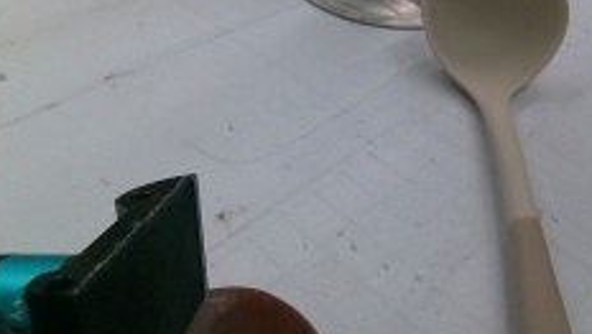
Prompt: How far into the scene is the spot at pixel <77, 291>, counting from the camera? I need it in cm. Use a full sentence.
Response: In camera coordinates, the spot at pixel <77, 291> has a depth of 6.7 cm.

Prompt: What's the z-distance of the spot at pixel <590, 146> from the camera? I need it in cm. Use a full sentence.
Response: The depth of the spot at pixel <590, 146> is 28.8 cm.

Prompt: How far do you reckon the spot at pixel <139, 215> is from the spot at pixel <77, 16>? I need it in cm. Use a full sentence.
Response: The spot at pixel <77, 16> lies at a distance from the spot at pixel <139, 215> of about 31.0 cm.

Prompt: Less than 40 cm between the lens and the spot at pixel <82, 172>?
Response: Yep.

